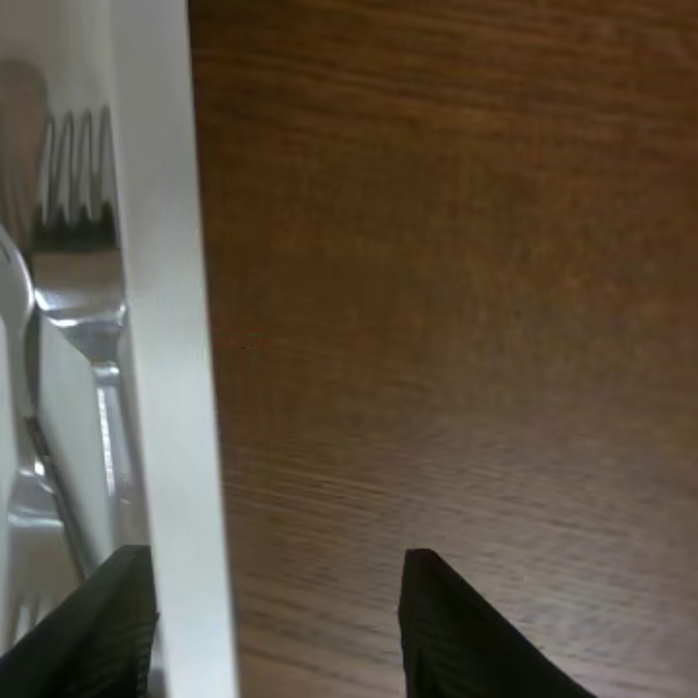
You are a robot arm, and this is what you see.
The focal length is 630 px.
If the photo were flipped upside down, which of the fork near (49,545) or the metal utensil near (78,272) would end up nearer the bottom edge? the metal utensil
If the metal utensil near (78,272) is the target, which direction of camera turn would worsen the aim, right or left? right
